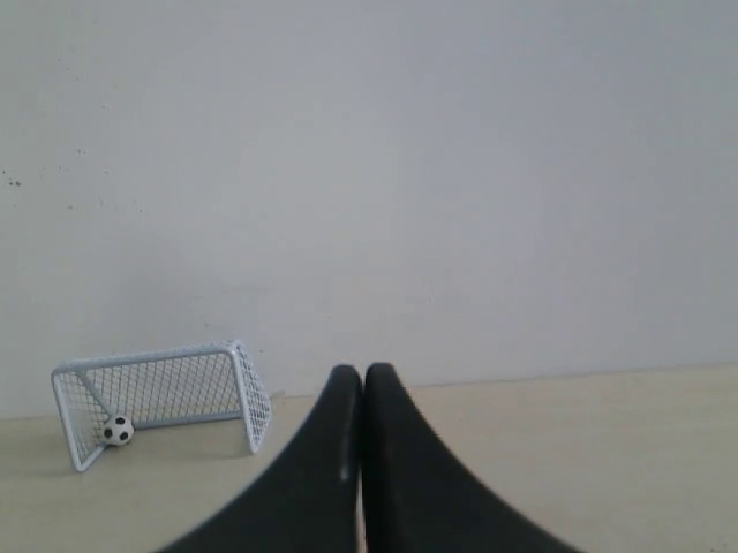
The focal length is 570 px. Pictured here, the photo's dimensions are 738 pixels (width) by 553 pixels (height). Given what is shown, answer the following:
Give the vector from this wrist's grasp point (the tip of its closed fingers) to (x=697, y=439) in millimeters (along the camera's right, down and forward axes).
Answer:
(306, 141, 412)

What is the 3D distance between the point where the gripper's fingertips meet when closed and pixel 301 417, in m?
0.591

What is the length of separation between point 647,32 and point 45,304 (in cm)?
76.6

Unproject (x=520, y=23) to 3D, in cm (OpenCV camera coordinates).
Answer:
(15.7, -23.5, 58.7)

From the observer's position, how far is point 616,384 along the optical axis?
655 mm

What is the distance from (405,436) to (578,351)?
64.8 centimetres

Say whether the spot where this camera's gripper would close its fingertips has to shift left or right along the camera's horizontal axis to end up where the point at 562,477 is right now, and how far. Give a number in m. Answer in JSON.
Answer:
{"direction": "right", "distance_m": 0.172}

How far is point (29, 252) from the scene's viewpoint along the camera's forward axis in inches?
28.16

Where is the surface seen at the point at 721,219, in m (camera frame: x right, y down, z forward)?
(0.382, -0.036, 0.620)

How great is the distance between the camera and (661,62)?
0.583 meters

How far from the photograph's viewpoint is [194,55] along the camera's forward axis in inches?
24.75

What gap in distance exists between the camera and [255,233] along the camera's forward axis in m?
0.677

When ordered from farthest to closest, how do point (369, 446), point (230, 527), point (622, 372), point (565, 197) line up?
point (622, 372) → point (565, 197) → point (369, 446) → point (230, 527)

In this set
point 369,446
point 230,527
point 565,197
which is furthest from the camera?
point 565,197

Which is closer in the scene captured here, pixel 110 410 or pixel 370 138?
pixel 370 138

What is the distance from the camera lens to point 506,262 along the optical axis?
0.657 metres

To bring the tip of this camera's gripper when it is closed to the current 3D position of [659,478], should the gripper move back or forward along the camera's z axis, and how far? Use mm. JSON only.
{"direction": "forward", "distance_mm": 367}

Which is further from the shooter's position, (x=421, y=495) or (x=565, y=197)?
(x=565, y=197)

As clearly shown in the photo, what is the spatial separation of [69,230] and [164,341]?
178 millimetres

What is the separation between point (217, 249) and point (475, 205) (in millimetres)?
311

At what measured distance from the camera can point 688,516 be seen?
1.436 ft

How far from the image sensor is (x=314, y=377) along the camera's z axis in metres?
0.725

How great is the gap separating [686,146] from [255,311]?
0.520 m

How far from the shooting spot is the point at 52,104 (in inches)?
26.01

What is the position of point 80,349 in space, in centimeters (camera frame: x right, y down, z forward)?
(-37.4, 12.6, 74.7)

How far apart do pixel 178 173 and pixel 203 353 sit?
218mm

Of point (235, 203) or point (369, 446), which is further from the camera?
point (235, 203)
